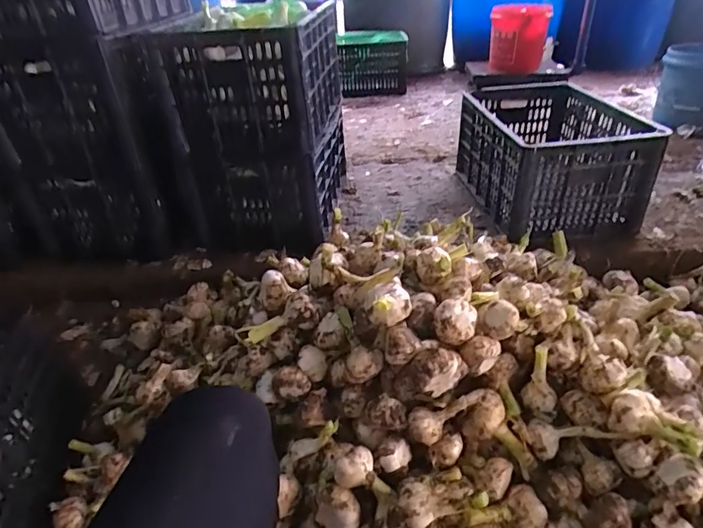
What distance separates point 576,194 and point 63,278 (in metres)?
1.158

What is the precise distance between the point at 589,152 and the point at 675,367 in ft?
1.632

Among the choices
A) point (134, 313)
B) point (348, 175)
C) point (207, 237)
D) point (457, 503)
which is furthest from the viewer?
point (348, 175)

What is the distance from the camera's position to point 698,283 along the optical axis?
958 millimetres

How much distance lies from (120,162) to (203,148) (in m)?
0.176

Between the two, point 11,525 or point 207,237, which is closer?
point 11,525

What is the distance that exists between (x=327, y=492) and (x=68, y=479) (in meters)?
0.436

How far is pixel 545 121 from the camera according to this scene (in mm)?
1367

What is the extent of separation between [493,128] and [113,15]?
0.836 meters

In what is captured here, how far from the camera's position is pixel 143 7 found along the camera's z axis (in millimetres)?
839

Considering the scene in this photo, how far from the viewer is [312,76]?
1.023 m

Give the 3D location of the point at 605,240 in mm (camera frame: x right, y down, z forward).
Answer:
(569, -52, 1029)

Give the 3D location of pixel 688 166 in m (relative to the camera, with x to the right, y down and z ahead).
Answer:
(1.005, -0.290, 1.373)

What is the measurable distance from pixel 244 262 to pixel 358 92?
174.8cm

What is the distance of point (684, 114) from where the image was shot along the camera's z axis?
160.4 centimetres

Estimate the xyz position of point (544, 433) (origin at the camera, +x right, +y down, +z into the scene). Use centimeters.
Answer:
(22.7, 20.0, 54.2)

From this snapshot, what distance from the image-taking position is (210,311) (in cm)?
91.6

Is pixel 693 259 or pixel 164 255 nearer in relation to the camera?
pixel 693 259

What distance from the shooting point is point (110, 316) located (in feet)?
3.454

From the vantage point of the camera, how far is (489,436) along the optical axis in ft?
1.764

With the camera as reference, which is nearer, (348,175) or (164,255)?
(164,255)

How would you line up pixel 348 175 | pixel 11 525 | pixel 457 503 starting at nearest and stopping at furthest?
1. pixel 457 503
2. pixel 11 525
3. pixel 348 175

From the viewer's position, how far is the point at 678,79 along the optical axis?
161.4 centimetres
